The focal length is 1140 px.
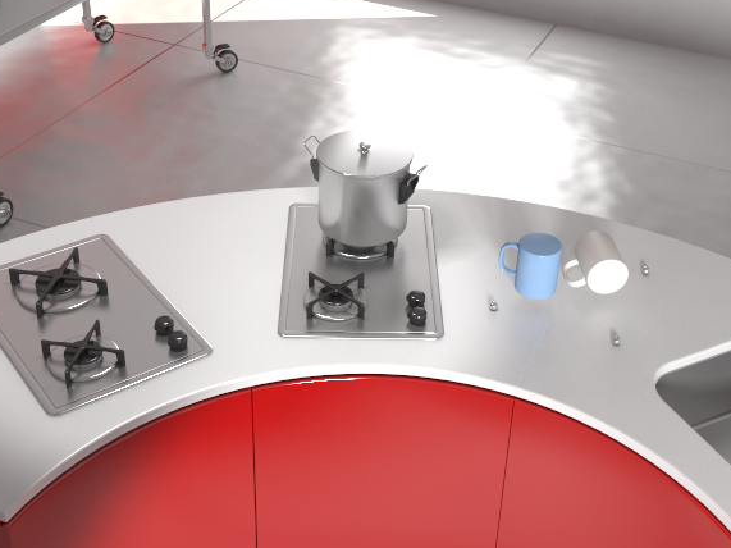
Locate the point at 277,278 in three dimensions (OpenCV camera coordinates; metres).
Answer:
(-0.17, 0.01, 2.20)

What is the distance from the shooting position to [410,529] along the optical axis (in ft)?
7.30

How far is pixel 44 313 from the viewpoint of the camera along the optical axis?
82.2 inches

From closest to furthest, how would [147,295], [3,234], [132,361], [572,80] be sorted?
[132,361] < [147,295] < [3,234] < [572,80]

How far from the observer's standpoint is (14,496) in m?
1.74

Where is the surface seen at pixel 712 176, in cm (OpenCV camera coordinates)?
(135, -38, 434)

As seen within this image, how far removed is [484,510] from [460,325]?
35 centimetres

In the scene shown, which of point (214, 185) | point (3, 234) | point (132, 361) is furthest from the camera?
point (214, 185)

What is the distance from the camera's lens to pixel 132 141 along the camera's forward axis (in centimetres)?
443

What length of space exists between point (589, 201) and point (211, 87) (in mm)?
1718

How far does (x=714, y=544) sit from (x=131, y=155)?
10.1 feet

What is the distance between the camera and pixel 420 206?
2.42 metres

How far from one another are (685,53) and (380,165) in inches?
141

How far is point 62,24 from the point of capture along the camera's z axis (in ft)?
17.5

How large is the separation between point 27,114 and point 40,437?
3.02m

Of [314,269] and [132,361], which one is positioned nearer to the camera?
[132,361]

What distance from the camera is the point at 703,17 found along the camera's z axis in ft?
17.1

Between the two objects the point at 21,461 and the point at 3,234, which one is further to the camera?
the point at 3,234

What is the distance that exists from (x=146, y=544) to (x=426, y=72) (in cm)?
335

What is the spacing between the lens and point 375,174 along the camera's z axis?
7.00 ft

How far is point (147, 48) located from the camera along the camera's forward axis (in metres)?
5.15

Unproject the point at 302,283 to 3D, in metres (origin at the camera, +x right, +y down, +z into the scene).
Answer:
(-0.12, 0.02, 2.18)
